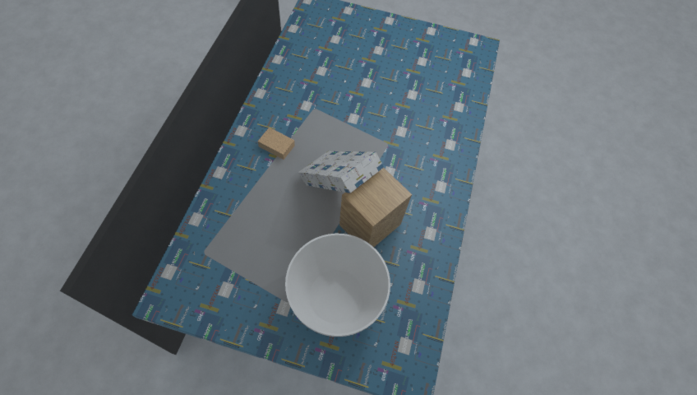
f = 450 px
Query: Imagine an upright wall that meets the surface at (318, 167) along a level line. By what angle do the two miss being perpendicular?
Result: About 48 deg
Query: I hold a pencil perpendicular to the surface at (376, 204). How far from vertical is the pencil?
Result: About 0 deg
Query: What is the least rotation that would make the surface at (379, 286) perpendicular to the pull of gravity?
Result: About 68 deg
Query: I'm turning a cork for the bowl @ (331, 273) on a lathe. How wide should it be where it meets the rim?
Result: About 228 millimeters
